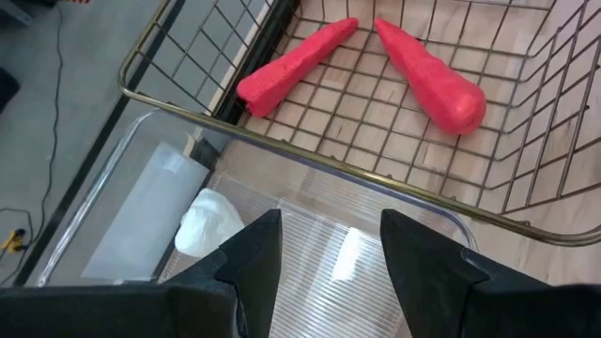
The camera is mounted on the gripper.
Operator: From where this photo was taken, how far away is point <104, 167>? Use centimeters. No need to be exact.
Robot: 22 centimeters
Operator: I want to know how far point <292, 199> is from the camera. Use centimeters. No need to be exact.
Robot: 28 centimeters
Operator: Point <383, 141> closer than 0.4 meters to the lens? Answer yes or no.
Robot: yes
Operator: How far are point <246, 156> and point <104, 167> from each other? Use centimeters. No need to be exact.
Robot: 13 centimeters
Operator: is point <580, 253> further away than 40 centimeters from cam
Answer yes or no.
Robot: no
